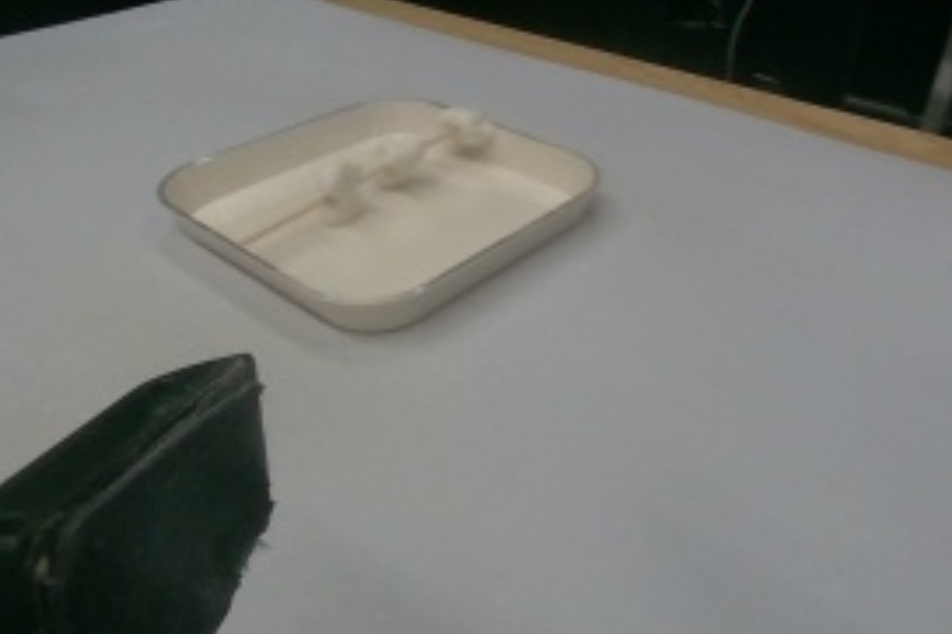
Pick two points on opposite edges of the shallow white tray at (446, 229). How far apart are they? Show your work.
Real size ≈ 15.6 cm
Opposite edges: (235, 264), (567, 153)
Apparent size = sqrt((567 - 235)^2 + (264 - 153)^2) = 350 px
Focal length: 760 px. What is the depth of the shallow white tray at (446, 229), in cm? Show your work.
Distance from the camera = focal length * real size / apparent size = 760 * 15.6 / 350 = 33.9 cm
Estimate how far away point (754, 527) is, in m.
0.21
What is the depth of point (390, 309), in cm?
26.5
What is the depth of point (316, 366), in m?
0.26
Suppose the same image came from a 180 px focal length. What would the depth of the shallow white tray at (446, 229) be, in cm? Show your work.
Distance from the camera = focal length * real size / apparent size = 180 * 15.6 / 350 = 8.0 cm
